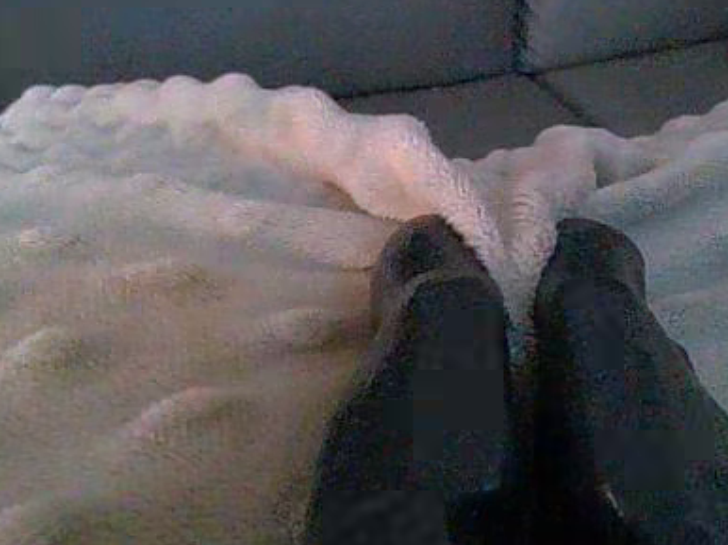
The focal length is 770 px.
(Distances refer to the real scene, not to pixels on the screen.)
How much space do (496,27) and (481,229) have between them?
2.442 feet

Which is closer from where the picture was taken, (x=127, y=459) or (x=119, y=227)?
(x=127, y=459)

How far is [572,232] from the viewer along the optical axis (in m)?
0.090

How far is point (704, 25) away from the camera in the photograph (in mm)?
818

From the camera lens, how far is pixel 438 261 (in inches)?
3.32

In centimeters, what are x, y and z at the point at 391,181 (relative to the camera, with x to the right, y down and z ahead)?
(0.4, -1.4, 11.4)

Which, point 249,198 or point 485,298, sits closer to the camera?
point 485,298

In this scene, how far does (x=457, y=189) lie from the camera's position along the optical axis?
0.325 ft

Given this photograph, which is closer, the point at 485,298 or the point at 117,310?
the point at 485,298

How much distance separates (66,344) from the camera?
9.5cm

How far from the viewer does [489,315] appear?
7.2 cm

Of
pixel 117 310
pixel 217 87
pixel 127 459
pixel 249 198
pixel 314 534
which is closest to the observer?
pixel 314 534

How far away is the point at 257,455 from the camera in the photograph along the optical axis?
0.270 feet

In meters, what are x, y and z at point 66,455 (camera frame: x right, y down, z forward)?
(-0.029, 0.018, 0.081)

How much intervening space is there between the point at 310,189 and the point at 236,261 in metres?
0.024

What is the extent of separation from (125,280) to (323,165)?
0.039 metres

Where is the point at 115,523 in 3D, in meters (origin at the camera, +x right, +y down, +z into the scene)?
(-0.022, 0.023, 0.075)

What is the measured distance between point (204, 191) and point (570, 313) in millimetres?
73

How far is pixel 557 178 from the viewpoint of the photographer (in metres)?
0.113

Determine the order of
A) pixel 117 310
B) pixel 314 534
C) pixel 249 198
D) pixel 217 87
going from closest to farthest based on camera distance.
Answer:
pixel 314 534 < pixel 117 310 < pixel 249 198 < pixel 217 87

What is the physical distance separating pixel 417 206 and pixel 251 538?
0.161 feet

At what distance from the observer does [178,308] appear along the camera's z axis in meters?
0.102
